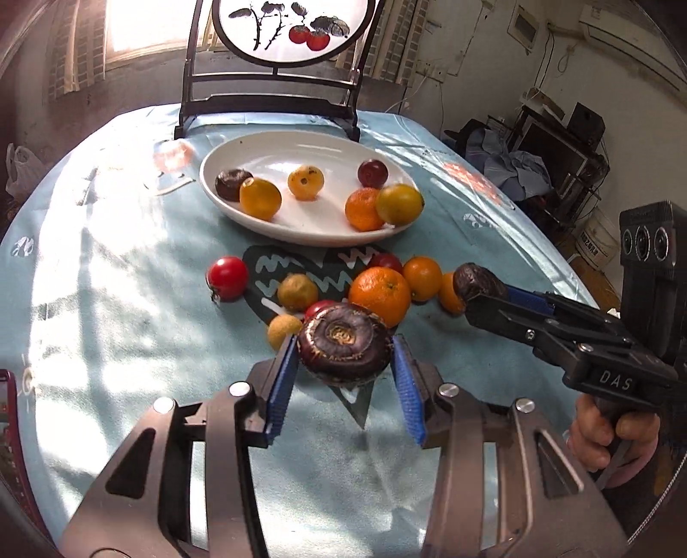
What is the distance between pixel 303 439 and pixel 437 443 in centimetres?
9.6

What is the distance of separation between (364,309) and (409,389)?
0.048 m

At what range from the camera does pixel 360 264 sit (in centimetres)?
24.1

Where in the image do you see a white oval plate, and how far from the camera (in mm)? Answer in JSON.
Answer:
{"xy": [258, 223], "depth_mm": 195}

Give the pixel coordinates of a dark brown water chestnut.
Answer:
(344, 350)

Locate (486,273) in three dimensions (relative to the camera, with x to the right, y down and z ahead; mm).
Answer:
(85, 1, 141)

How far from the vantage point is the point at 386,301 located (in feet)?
0.581

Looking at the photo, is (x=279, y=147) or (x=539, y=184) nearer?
(x=279, y=147)

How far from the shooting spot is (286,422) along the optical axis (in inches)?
5.34

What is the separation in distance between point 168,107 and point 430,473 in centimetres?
80.5

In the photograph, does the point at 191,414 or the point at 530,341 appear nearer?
the point at 191,414

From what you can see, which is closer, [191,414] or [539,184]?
[191,414]

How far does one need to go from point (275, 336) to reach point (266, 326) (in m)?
0.026

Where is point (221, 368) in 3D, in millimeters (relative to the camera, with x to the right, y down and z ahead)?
(-78, 61, 147)

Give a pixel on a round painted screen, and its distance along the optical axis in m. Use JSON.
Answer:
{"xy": [266, 107], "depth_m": 0.435}

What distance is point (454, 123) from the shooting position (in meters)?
1.231

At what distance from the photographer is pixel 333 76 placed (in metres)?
0.915

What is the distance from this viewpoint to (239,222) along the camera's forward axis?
0.214 m

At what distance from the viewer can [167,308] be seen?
6.38 inches

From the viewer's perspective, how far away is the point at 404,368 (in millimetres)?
96

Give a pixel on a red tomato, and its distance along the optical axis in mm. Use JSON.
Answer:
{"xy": [228, 277], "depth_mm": 173}
